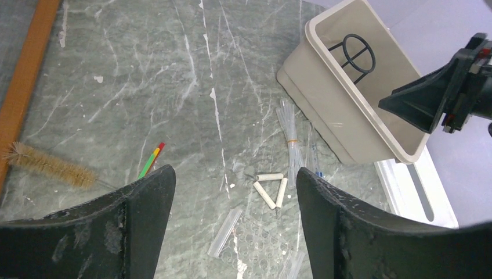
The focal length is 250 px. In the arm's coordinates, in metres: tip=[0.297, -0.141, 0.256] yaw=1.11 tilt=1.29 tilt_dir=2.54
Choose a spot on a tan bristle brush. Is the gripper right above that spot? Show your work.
Tan bristle brush: pixel (24, 157)
Spot straight below the gripper: (164, 209)
Offset right in the image ~ -0.168 m
Offset up in the image ~ 0.046 m
Image right, in the arm's axes = (cos(yaw), sin(yaw)) = (cos(1.11), sin(1.11)) = (0.445, 0.896)
Image up, in the arm's axes = (-sin(yaw), cos(yaw)) = (-0.896, 0.445)
Move = offset right * image right + offset up * image up = -0.168 * (0.445, 0.896) + 0.046 * (-0.896, 0.445) = (-0.116, -0.130) m
Target = tip + move = (0.297, -0.141) + (-0.116, -0.130) = (0.181, -0.271) m
Length of the move = sqrt((-0.116)**2 + (-0.130)**2) = 0.174 m
Lined up (within 0.02 m)? 0.174 >= 0.02, so no
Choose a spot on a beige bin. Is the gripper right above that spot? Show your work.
Beige bin: pixel (366, 133)
Spot straight below the gripper: (164, 209)
Offset right in the image ~ 0.296 m
Offset up in the image ~ 0.132 m
Image right, in the arm's axes = (cos(yaw), sin(yaw)) = (cos(1.11), sin(1.11)) = (0.445, 0.896)
Image up, in the arm's axes = (-sin(yaw), cos(yaw)) = (-0.896, 0.445)
Move = offset right * image right + offset up * image up = 0.296 * (0.445, 0.896) + 0.132 * (-0.896, 0.445) = (0.013, 0.324) m
Target = tip + move = (0.297, -0.141) + (0.013, 0.324) = (0.310, 0.183) m
Length of the move = sqrt(0.013**2 + 0.324**2) = 0.324 m
Lined up (within 0.02 m)? 0.324 >= 0.02, so no
